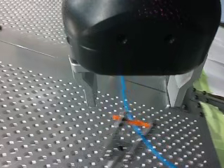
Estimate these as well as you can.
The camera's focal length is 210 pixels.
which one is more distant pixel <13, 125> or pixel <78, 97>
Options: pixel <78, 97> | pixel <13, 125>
pixel <78, 97>
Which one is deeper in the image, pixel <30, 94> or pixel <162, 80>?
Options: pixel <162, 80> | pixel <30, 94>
pixel <162, 80>
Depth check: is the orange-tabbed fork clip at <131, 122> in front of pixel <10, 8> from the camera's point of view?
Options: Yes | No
Yes
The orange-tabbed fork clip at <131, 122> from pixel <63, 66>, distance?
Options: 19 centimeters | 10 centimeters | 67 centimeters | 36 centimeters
19 centimeters
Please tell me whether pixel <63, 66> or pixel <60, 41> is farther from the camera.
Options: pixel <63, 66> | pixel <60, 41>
pixel <60, 41>
